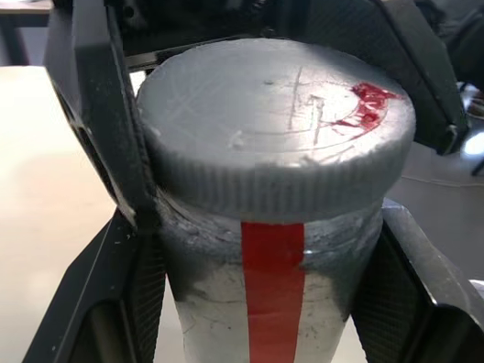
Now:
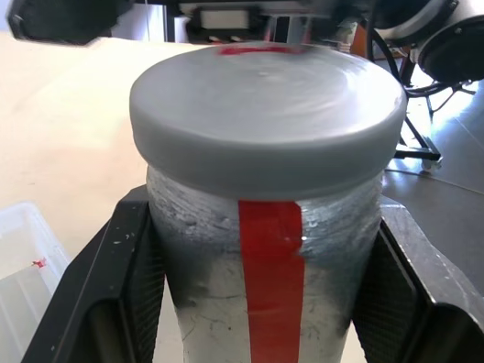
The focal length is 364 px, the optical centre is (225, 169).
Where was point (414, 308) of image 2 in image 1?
on the gripper
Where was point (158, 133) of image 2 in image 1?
moved
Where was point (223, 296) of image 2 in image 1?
on the gripper
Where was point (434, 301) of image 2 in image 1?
on the gripper
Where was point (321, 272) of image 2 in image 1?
on the gripper
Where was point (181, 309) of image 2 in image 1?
on the gripper
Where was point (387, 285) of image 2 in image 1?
on the gripper
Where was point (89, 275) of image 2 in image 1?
on the gripper
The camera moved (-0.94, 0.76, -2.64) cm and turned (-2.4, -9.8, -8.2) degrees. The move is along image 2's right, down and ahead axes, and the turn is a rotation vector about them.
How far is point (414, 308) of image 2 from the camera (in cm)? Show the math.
Match in image 1: it moves with the camera, so can't triangulate
Estimated depth ≈ 5.8 cm
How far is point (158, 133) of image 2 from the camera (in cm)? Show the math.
Match in image 1: it moved, so can't triangulate
Estimated depth ≈ 5.8 cm
